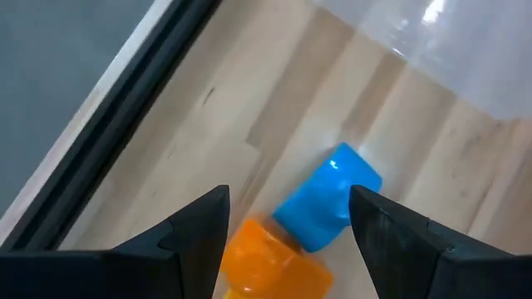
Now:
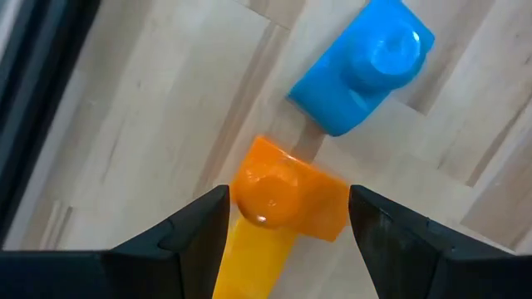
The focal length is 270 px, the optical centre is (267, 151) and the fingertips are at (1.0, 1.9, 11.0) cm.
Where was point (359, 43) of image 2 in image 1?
[326, 184]
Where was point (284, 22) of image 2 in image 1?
[272, 154]
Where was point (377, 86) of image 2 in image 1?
[335, 222]
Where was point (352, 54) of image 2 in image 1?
[320, 192]
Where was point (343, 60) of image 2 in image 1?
[312, 198]
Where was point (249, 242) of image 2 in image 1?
out of view
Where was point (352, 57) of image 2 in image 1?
[320, 195]
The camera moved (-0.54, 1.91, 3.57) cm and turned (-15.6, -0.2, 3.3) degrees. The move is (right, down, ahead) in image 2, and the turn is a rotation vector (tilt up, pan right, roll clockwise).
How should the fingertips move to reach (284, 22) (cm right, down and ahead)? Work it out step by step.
Match in image 1: (272, 154)
Lens distortion: small
Without the rotation = (272, 154) rotated by (15.6, 0.2, -3.3) degrees = (271, 79)
Disparity in y = 79 - 22 = 57 px
Pixels from centre = 79 - 151 = -72 px
Depth = (focal length * move down - pixels from centre * move ahead) / disparity = (270 * 1.91 - (-72) * 3.57) / 57 = (515.7 - (-257.04)) / 57 = 772.74 / 57 = 13.6 cm
Right of the camera = (x - centre x) * depth / focal length = (284 - 267) * 13.6 / 270 = 0.9 cm
Down from the camera = (y - centre y) * depth / focal length = (22 - 151) * 13.6 / 270 = -6.5 cm
Offset = (right, down, depth) - fingertips = (0.9, -6.5, 13.6) - (1.0, 1.9, 11.0) = (-0.1, -8.4, 2.6) cm
Between the fingers? no
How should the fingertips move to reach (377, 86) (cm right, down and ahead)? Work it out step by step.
Match in image 1: (335, 222)
Lens distortion: small
Without the rotation = (335, 222) rotated by (15.6, 0.2, -3.3) degrees = (336, 143)
Disparity in y = 143 - 86 = 57 px
Pixels from centre = 143 - 151 = -8 px
Depth = (focal length * move down - pixels from centre * move ahead) / disparity = (270 * 1.91 - (-8) * 3.57) / 57 = (515.7 - (-28.56)) / 57 = 544.26 / 57 = 9.5 cm
Right of the camera = (x - centre x) * depth / focal length = (377 - 267) * 9.5 / 270 = 3.9 cm
Down from the camera = (y - centre y) * depth / focal length = (86 - 151) * 9.5 / 270 = -2.3 cm
Offset = (right, down, depth) - fingertips = (3.9, -2.3, 9.5) - (1.0, 1.9, 11.0) = (2.9, -4.2, -1.5) cm
Between the fingers? no
